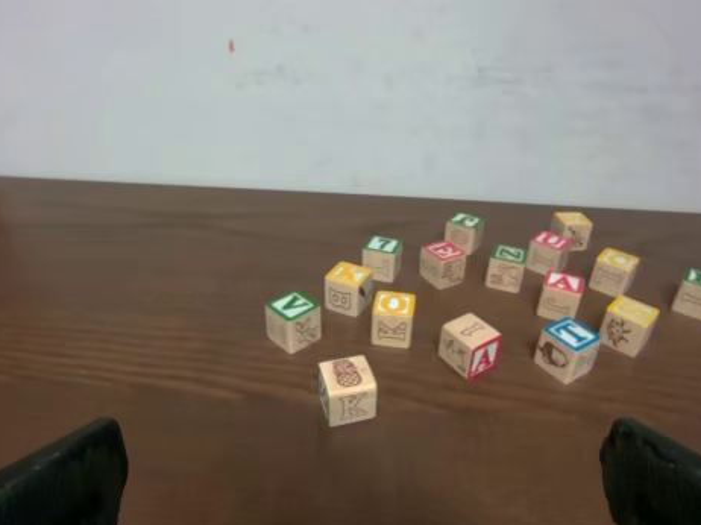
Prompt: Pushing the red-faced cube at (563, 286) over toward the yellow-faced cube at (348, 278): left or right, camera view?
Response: left

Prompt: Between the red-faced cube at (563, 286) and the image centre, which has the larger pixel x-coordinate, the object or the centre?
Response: the object

